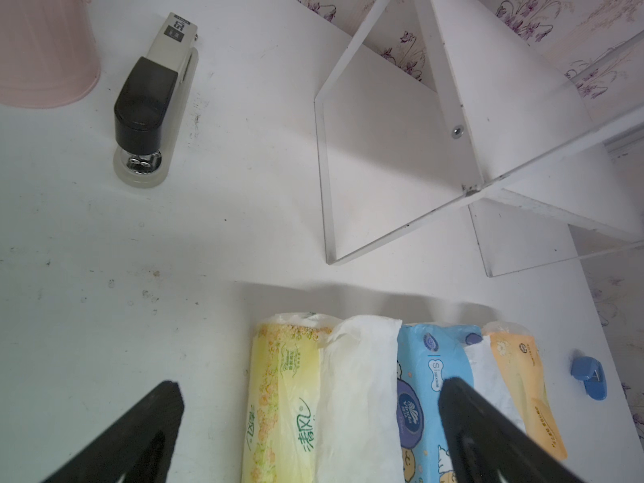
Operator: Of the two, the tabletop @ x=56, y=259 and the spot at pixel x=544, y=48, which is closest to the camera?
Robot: the tabletop @ x=56, y=259
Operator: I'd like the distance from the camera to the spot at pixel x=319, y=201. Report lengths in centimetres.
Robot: about 29.8 centimetres
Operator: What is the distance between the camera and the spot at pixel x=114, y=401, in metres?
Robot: about 0.167 metres
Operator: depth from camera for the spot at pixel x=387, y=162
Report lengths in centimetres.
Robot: about 38.0 centimetres
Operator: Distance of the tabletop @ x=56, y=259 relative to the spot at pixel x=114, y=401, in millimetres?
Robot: about 94 millimetres
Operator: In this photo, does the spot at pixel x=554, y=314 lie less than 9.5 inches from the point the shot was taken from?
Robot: no
